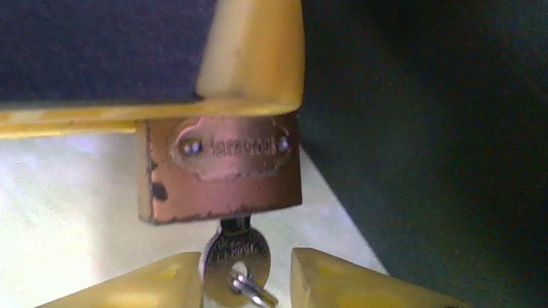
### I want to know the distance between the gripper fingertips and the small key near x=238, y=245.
2.2 centimetres

